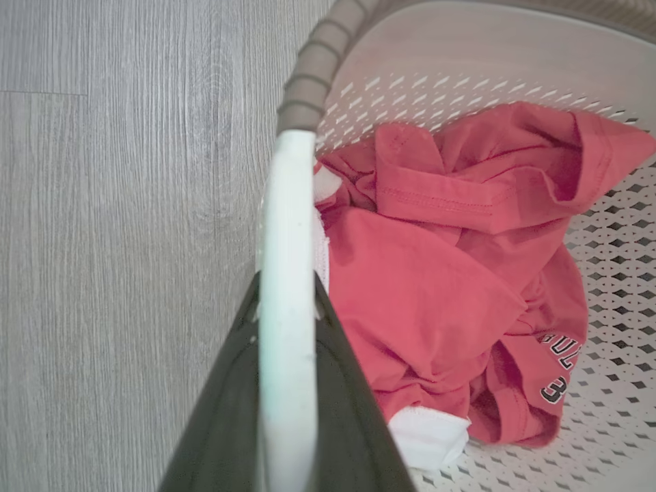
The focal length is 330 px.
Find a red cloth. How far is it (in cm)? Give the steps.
Position in the image: (457, 289)
Endpoints: (432, 408), (498, 107)
Size in pixels = sqrt((498 - 432)**2 + (408 - 107)**2) = 308 px
True size ~ 17.5 cm
Depth = focal length * true size / size in pixels = 330 * 17.5 / 308 = 18.8 cm
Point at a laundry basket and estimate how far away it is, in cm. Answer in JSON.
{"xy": [609, 57], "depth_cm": 13.8}
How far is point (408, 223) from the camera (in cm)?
18.7
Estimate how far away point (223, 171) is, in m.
0.305
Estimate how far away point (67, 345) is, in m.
0.256
